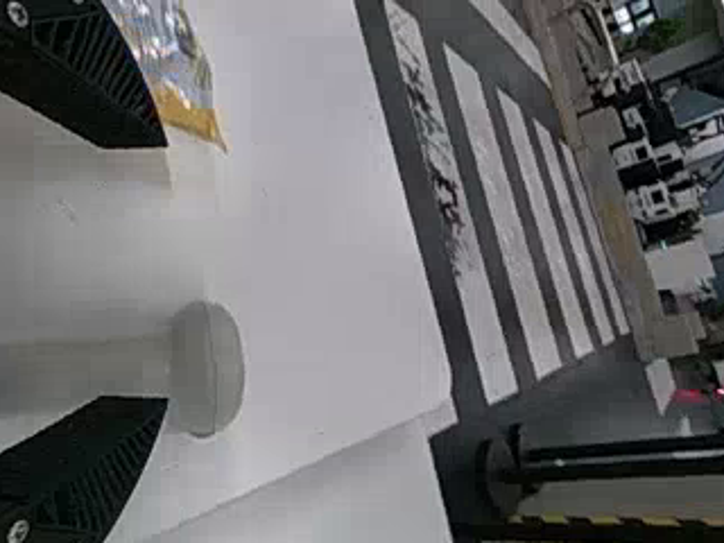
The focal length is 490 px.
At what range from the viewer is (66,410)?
0.236 meters

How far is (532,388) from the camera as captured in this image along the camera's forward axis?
9.228ft

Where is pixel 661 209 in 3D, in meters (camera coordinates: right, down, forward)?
(4.803, -1.003, 8.063)

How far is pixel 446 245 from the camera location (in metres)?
2.439

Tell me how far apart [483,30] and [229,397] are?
4.679 meters

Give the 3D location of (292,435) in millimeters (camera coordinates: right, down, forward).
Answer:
(-48, 114, 340)

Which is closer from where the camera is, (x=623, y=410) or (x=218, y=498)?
(x=218, y=498)

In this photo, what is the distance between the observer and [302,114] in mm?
460

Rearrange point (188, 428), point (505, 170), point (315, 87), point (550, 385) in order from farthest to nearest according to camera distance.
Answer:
point (505, 170) → point (550, 385) → point (315, 87) → point (188, 428)

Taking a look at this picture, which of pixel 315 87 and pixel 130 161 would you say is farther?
pixel 315 87

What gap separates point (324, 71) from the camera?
512mm

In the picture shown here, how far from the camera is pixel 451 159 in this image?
2819 mm

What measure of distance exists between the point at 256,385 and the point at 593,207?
21.016ft

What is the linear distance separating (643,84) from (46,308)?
376.06 inches

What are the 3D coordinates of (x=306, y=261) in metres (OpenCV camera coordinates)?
(-0.046, -0.008, 0.404)

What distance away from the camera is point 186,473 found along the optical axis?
273 mm

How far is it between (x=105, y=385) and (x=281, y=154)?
24.0 centimetres

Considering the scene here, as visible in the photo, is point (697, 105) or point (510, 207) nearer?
point (510, 207)

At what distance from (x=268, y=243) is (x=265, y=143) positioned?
0.300 feet

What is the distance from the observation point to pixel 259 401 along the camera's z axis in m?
0.326

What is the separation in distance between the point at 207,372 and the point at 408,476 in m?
0.295

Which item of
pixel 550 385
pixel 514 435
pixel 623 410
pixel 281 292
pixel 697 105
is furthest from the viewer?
pixel 697 105

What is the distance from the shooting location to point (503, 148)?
146.12 inches
